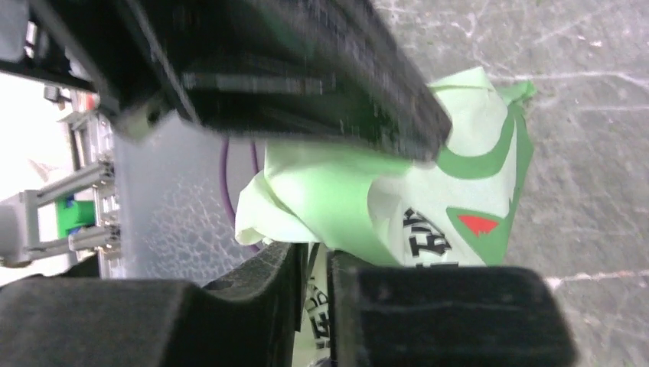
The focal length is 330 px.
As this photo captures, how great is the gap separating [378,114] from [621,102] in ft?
0.952

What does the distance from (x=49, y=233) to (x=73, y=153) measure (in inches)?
61.60

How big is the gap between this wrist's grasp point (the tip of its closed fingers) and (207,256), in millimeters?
393

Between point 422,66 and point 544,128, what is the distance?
13.2cm

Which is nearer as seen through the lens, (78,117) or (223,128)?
(223,128)

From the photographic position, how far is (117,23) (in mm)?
94

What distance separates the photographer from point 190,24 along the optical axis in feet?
0.298

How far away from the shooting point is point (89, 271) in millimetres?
790

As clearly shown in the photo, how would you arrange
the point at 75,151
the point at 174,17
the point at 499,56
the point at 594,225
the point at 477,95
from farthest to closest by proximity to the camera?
the point at 75,151, the point at 499,56, the point at 594,225, the point at 477,95, the point at 174,17

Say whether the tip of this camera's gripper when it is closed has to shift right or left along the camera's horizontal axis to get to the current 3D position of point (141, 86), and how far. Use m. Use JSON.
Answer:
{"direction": "left", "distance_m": 0.055}

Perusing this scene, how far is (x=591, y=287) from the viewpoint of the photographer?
27.6 centimetres

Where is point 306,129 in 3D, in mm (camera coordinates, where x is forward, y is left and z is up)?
(112, 8, 18)

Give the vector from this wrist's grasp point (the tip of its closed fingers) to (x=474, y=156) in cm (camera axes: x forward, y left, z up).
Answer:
(3.3, -8.5, 3.3)

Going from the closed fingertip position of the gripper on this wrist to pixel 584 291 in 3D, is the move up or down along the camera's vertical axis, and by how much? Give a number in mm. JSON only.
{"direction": "down", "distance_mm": 74}

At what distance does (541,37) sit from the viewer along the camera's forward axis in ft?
0.979

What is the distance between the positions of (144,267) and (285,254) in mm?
570

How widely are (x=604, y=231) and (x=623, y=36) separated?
162 millimetres

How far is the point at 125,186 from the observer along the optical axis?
598mm

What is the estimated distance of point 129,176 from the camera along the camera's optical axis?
59.2 cm

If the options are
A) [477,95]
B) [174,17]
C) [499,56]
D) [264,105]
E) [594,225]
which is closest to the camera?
[174,17]

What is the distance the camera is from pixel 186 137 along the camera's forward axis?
1.708 feet

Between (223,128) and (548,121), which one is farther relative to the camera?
(548,121)

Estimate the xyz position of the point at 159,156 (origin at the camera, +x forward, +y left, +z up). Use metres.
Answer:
(0.552, 0.286, 0.043)

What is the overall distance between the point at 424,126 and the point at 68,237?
2.578 ft

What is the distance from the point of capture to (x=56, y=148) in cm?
205.2

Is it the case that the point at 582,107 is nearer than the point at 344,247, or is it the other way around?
the point at 344,247

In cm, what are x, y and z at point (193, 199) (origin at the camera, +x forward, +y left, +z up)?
(50.8, 21.0, -2.6)
